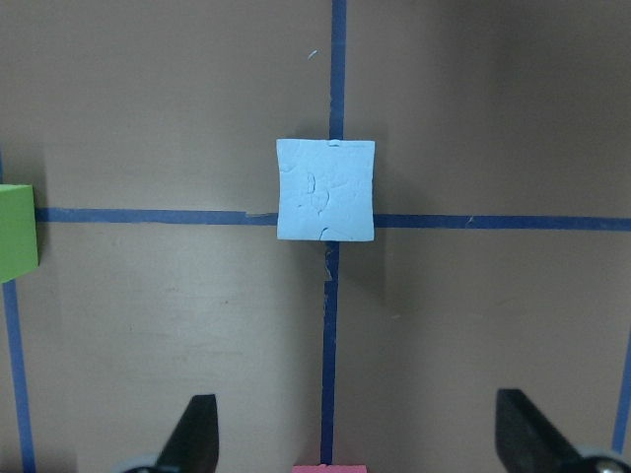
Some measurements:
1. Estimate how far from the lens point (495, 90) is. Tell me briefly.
Maybe 31.8 centimetres.
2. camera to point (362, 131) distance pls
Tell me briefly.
Looks like 32.2 centimetres.
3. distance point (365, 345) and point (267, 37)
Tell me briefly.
I get 23.4 centimetres.
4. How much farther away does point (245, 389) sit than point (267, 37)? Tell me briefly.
By about 5.0 centimetres.
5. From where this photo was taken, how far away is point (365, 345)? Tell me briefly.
35.4 centimetres, roughly.
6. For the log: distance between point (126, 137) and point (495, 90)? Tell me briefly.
Best guess: 25.9 centimetres.
